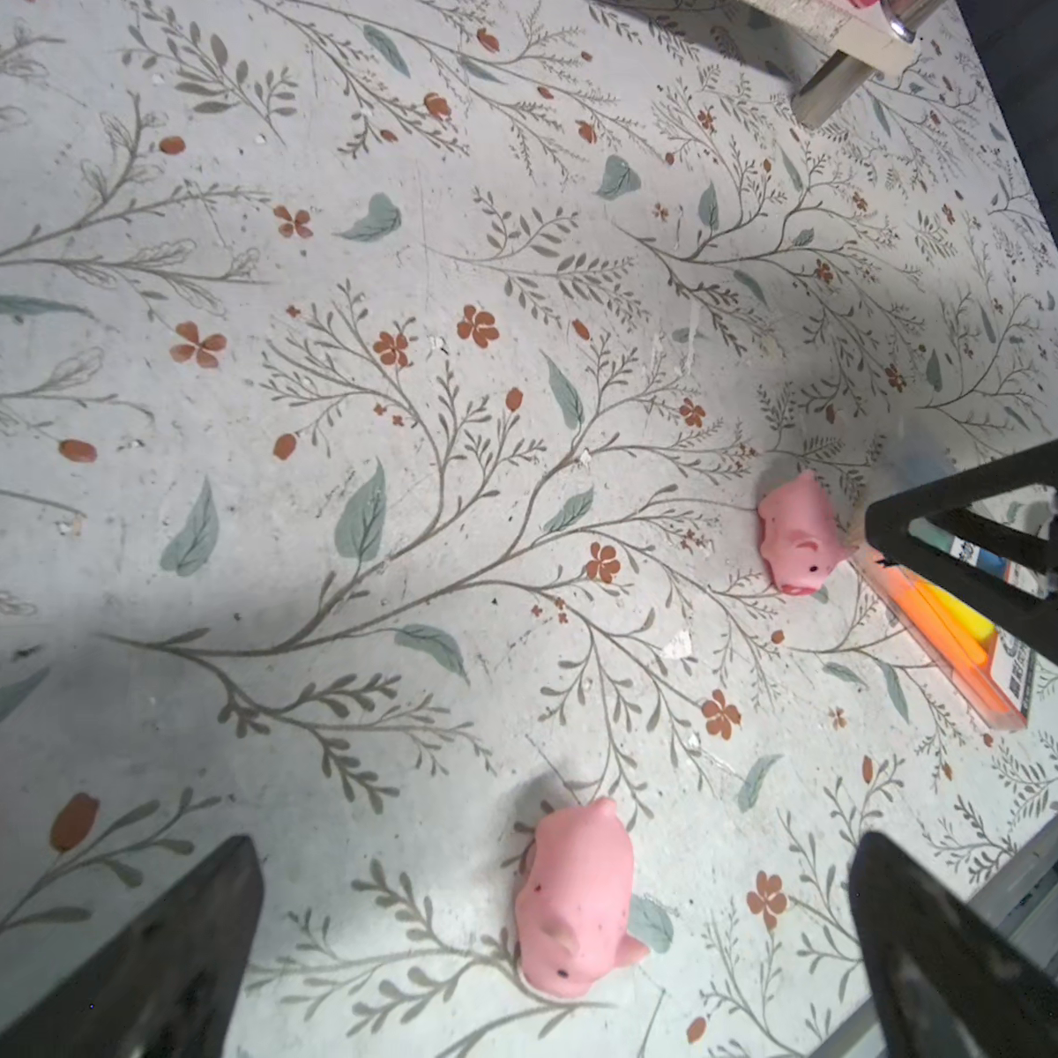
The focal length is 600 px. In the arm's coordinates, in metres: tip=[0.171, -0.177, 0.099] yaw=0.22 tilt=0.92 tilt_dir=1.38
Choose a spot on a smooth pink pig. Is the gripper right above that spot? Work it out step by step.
Smooth pink pig: pixel (803, 548)
Going straight down, the gripper lands at: (401, 824)
Error right in the image: about 0.156 m
Error up in the image: about 0.092 m
Image right, in the arm's axes = (cos(yaw), sin(yaw)) = (cos(0.22), sin(0.22)) = (0.976, 0.218)
Image up, in the arm's axes = (-sin(yaw), cos(yaw)) = (-0.218, 0.976)
Move = error right * image right + error up * image up = 0.156 * (0.976, 0.218) + 0.092 * (-0.218, 0.976) = (0.132, 0.124) m
New position = tip + move = (0.171, -0.177) + (0.132, 0.124) = (0.303, -0.053) m
Distance to move = sqrt(0.132^2 + 0.124^2) = 0.181 m
Lined up (within 0.02 m)? 0.181 >= 0.02, so no
